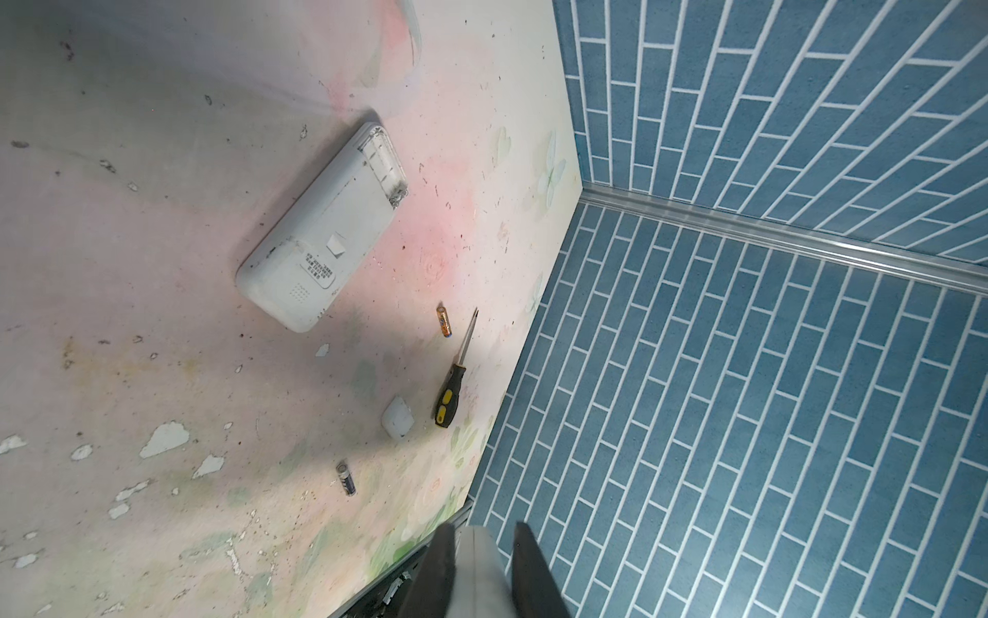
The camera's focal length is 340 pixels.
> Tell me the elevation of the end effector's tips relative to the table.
182 mm
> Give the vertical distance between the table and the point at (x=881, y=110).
351 mm
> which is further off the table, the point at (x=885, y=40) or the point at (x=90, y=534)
the point at (x=885, y=40)
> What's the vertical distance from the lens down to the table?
201 mm
